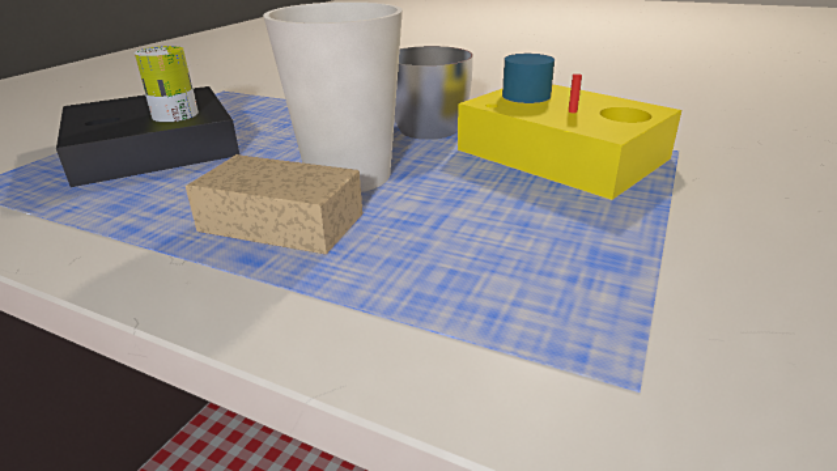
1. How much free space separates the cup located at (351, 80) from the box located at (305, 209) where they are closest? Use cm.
2
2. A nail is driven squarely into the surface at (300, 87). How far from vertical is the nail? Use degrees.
83
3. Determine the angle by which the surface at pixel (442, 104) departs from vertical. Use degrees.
7
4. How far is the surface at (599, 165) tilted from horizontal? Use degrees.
90
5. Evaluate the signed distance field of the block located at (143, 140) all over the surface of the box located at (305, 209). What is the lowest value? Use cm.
8
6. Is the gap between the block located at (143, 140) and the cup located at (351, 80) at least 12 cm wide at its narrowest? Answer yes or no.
no
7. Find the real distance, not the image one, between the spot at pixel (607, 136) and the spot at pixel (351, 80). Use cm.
16
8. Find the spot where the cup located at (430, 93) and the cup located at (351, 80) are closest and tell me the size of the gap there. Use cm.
4
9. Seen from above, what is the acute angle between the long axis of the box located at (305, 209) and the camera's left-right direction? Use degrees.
19
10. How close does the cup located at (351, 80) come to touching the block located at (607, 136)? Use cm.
6
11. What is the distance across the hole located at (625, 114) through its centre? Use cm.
3
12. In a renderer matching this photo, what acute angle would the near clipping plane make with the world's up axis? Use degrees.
30
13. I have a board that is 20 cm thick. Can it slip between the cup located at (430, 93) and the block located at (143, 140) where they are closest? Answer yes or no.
no
